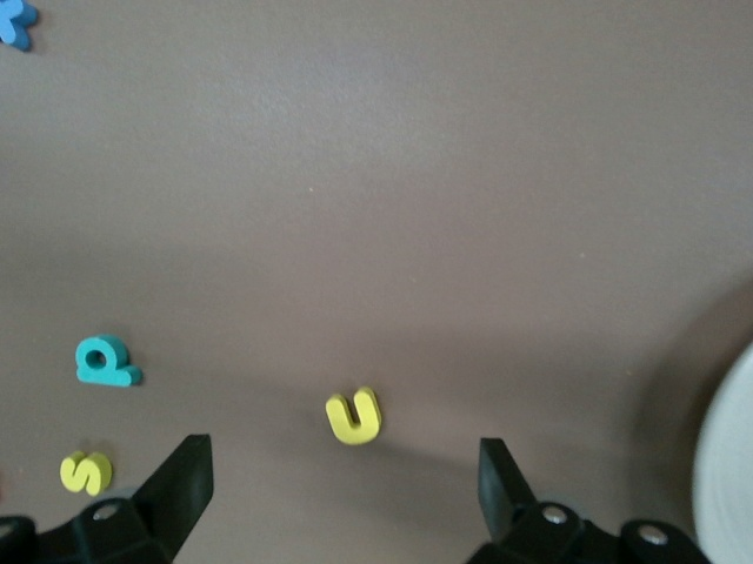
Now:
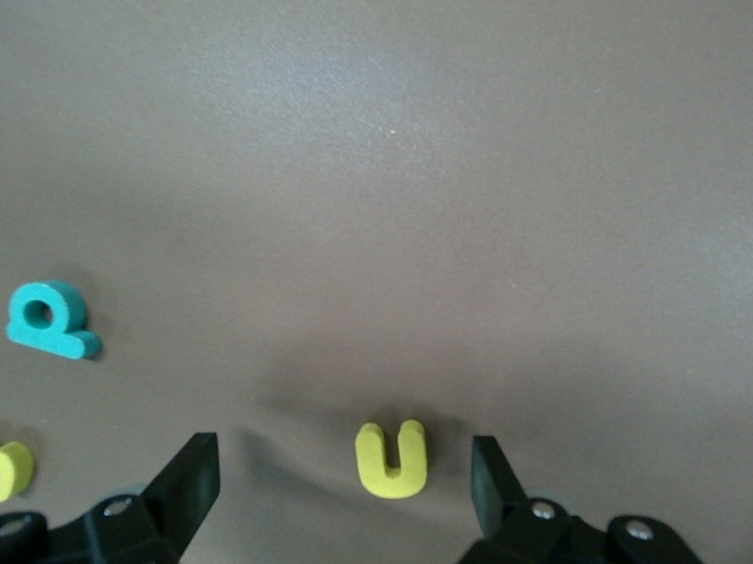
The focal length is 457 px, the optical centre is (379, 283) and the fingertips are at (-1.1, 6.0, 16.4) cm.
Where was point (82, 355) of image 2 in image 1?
[131, 383]
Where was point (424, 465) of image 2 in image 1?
[375, 416]
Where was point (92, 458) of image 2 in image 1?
[150, 455]
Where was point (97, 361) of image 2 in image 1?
[141, 385]
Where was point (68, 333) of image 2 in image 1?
[118, 369]
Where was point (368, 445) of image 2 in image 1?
[335, 410]
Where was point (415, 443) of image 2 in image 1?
[366, 402]
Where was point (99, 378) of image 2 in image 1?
[145, 398]
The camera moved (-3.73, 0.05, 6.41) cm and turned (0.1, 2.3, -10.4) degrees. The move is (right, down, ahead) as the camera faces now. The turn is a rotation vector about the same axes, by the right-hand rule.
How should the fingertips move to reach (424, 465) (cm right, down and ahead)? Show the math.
Same point in image 1: (375, 416)
Lens distortion: small
With the camera's turn undone = (375, 416) rotated by (-0.1, -2.3, 10.4) degrees = (333, 413)
Parallax in x = 333 − 424 = -91 px
Pixels from centre = 333 − 379 = -46 px
Depth = (focal length × move right − pixels from centre × move ahead) ÷ parallax = (457 × (-3.73) − (-46) × 6.41) ÷ (-91) = (-1704.61 − (-294.86)) ÷ (-91) = -1409.75 ÷ (-91) = 15.5 cm
Right of the camera = (x − centre x) × depth ÷ focal length = (424 − 379) × 15.5 ÷ 457 = 1.5 cm
Down from the camera = (y − centre y) × depth ÷ focal length = (465 − 283) × 15.5 ÷ 457 = 6.2 cm
Offset = (right, down, depth) − fingertips = (1.5, 6.2, 15.5) − (-1.1, 6.0, 16.4) = (2.6, 0.2, -0.9) cm
Between the fingers? maybe
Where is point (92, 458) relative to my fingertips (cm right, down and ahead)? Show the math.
Same point in image 1: (150, 455)
Lens distortion: small
With the camera's turn undone = (150, 455) rotated by (-0.1, -2.3, 10.4) degrees = (98, 413)
Parallax in y = 413 − 458 = -45 px
Pixels from centre = 413 − 283 = 130 px
Depth = (focal length × move down − pixels from centre × move ahead) ÷ parallax = (457 × 0.05 − 130 × 6.41) ÷ (-45) = (22.85 − 833.3) ÷ (-45) = -810.45 ÷ (-45) = 18.0 cm
Right of the camera ≈ -11.5 cm
Down from the camera ≈ 7.0 cm
Offset = (right, down, depth) − fingertips = (-11.5, 7.0, 18.0) − (-1.1, 6.0, 16.4) = (-10.4, 1.0, 1.6) cm
Between the fingers? no
